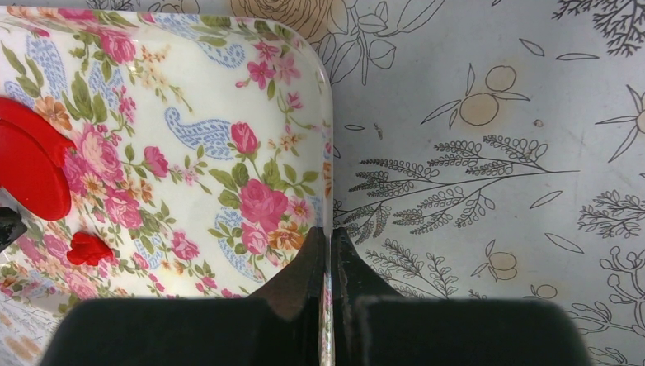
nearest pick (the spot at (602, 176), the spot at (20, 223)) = The spot at (602, 176)
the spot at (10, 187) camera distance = 0.223 metres
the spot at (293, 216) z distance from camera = 0.155 metres
